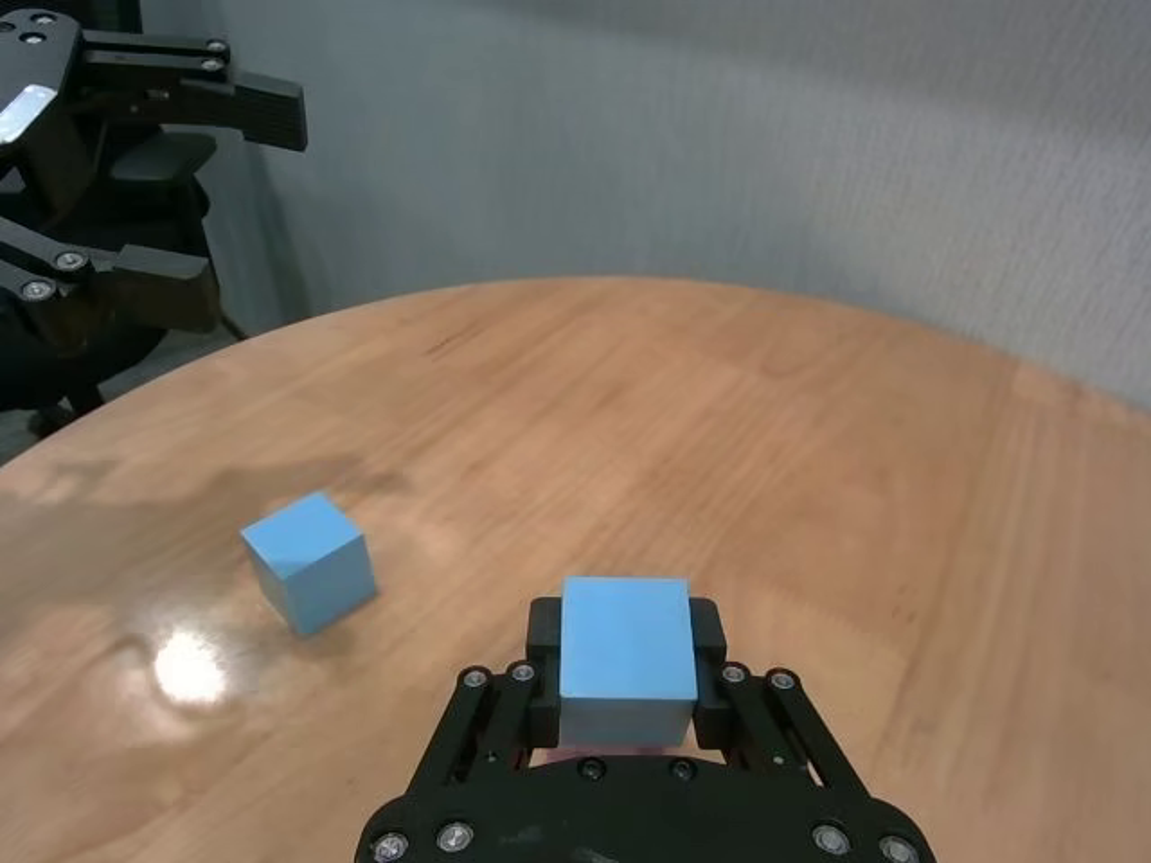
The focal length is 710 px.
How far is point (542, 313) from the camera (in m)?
0.428
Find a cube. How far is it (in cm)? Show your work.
Pixel: (310, 552)
Edges: (284, 507), (340, 616)
Size in the image = √((340 - 284)² + (616 - 507)²) = 123 px
Real size ≈ 4.2 cm
Depth = focal length × real size / size in the image = 710 × 4.2 / 123 = 24.2 cm
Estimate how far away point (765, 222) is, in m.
0.497
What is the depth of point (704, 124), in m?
0.503
